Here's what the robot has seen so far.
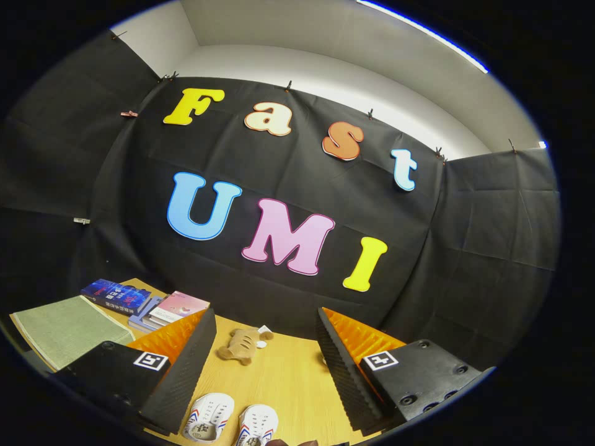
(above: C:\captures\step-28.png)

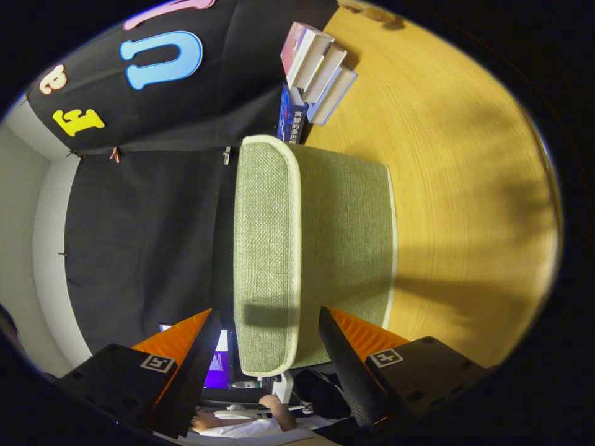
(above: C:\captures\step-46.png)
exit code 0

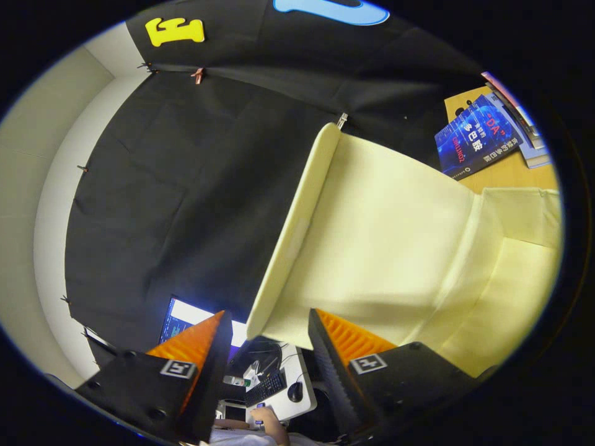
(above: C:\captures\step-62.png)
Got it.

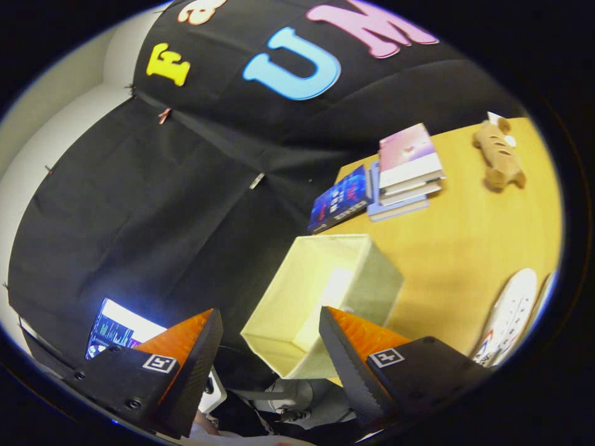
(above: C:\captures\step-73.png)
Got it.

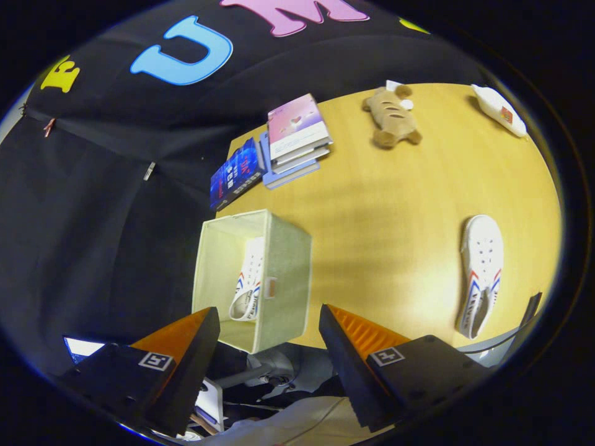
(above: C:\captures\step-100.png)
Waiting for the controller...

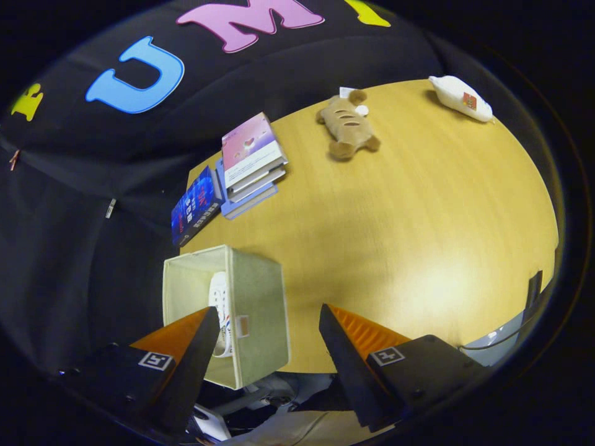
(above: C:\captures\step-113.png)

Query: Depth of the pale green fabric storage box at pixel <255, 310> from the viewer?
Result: 290 millimetres
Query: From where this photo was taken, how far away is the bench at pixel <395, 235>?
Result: 343 millimetres
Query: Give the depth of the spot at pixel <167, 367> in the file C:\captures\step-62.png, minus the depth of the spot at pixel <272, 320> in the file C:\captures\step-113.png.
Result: -265 millimetres
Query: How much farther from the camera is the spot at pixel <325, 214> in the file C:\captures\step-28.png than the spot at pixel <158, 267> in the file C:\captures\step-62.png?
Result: 243 millimetres
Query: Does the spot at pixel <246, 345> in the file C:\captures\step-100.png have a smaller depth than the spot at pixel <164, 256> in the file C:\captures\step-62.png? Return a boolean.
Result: true
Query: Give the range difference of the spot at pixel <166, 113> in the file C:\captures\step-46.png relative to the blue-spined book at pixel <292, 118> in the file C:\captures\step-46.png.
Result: 304 millimetres
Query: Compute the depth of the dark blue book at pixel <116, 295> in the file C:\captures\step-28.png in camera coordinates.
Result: 480 millimetres
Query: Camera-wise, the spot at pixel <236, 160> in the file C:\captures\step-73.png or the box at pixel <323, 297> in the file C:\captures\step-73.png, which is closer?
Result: the box at pixel <323, 297> in the file C:\captures\step-73.png
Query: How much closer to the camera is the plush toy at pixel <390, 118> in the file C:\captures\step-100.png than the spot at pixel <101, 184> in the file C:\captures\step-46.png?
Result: 460 millimetres
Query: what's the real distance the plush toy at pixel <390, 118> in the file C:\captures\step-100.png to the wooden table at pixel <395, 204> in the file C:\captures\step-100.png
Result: 229 millimetres
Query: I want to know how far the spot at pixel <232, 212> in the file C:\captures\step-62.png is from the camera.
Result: 759 millimetres
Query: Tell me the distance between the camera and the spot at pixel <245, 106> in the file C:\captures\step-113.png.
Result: 592 millimetres
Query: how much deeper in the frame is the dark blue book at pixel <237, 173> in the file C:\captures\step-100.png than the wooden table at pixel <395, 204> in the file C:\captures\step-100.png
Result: 229 millimetres
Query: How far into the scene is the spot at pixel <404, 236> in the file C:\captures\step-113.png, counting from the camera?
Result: 334 millimetres
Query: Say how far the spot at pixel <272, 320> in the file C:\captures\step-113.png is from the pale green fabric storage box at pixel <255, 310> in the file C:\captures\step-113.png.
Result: 57 millimetres
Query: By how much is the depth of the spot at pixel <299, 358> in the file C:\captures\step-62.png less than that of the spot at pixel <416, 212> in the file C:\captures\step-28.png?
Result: 465 millimetres
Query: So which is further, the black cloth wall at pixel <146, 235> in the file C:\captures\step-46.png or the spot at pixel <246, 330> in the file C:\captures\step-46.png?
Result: the black cloth wall at pixel <146, 235> in the file C:\captures\step-46.png
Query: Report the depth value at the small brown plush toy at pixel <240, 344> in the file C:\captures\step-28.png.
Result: 527 millimetres
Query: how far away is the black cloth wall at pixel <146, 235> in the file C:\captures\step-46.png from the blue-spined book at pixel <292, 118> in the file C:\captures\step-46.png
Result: 980 millimetres
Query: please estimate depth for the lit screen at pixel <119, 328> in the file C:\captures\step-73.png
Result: 466 millimetres
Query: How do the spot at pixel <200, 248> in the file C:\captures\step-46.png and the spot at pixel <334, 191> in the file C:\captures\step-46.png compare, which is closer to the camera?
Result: the spot at pixel <334, 191> in the file C:\captures\step-46.png
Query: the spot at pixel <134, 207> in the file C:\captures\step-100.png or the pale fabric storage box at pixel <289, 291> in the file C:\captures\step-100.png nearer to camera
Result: the pale fabric storage box at pixel <289, 291> in the file C:\captures\step-100.png
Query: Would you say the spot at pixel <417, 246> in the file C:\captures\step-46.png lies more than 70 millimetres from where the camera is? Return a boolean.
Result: true
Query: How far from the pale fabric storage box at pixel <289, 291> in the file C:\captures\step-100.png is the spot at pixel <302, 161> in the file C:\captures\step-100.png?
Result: 359 millimetres
